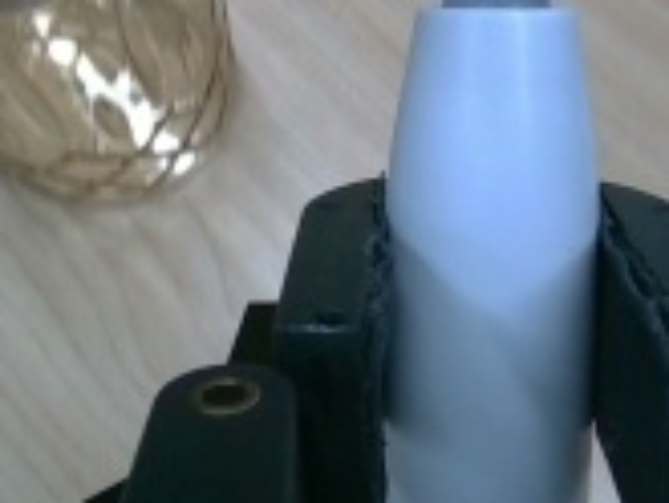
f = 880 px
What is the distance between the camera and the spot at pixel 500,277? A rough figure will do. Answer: Roughly 0.09 m from the viewpoint.
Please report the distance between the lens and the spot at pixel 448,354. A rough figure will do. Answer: Roughly 0.09 m from the viewpoint.
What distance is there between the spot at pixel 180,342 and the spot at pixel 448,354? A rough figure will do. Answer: About 0.15 m, straight-line.
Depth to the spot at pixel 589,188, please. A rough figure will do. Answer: Looks like 0.09 m.
